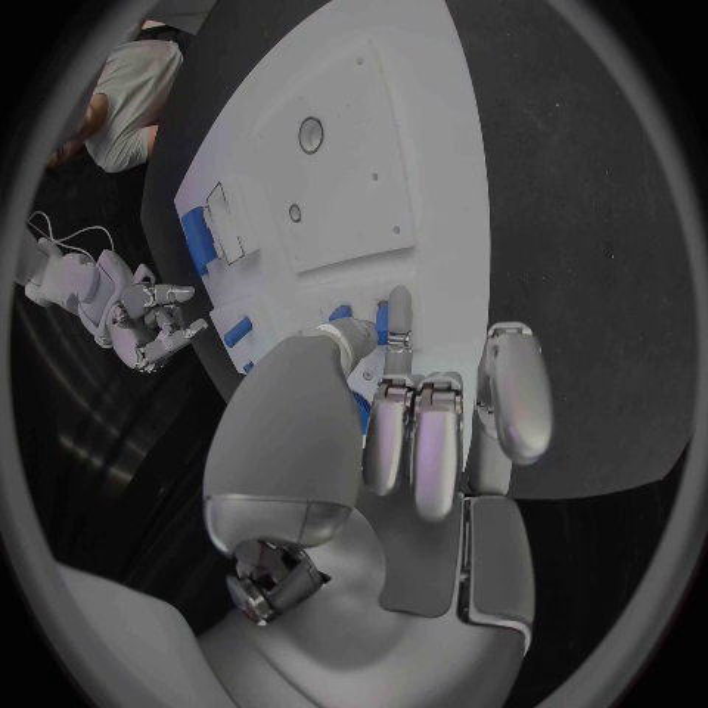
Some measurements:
Tell me the distance between the camera and the small blue peg at pixel (x=382, y=323). (Unit: cm)

13.8

Range to point (x=276, y=183) in cm?

13.0

what depth is point (x=298, y=188) at
(Unit: cm)

12.6

the depth at point (x=303, y=314) in cm?

19.1

I want to know how far point (x=453, y=362) is from the camera. (Unit: cm)

15.2

What's the distance to point (x=398, y=161) from the camera position in cm?

9.5

Quick one: depth of point (x=477, y=221) in cm?

9.6

What's the z-distance of point (x=487, y=255) from the camera in cm?

10.2

